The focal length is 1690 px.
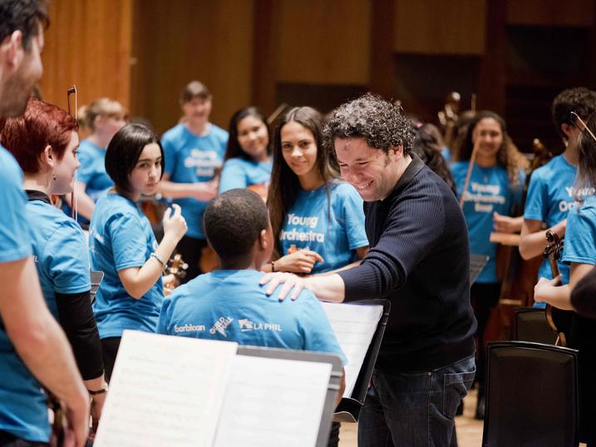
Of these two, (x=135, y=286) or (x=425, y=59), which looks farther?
(x=425, y=59)

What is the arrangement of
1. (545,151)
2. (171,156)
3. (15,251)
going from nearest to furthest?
(15,251), (545,151), (171,156)

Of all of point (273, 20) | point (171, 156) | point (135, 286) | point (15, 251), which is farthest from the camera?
point (273, 20)

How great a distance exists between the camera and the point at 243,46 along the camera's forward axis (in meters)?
17.9

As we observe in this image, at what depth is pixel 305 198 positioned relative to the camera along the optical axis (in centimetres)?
650

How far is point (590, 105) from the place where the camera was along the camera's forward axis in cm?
769

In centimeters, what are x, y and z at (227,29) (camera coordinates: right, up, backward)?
(-74, 204, -1780)

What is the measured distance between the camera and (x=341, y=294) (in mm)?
4227

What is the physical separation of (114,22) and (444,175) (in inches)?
182

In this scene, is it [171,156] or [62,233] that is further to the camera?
[171,156]

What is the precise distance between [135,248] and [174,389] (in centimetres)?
204

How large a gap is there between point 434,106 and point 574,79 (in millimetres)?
1531

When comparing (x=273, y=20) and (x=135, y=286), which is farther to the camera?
(x=273, y=20)

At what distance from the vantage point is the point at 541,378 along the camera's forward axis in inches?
233

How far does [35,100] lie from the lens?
4478mm

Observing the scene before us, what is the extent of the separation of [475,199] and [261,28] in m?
7.75

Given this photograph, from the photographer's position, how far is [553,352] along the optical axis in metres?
5.81

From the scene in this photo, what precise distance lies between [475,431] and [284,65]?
9.51m

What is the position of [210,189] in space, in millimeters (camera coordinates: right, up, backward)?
(-581, 224, -11265)

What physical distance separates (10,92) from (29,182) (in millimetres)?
1315

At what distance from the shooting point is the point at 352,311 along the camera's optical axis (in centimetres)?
437

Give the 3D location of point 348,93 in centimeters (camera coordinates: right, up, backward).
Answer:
(54, 140, -1817)

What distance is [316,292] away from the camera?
4197 millimetres
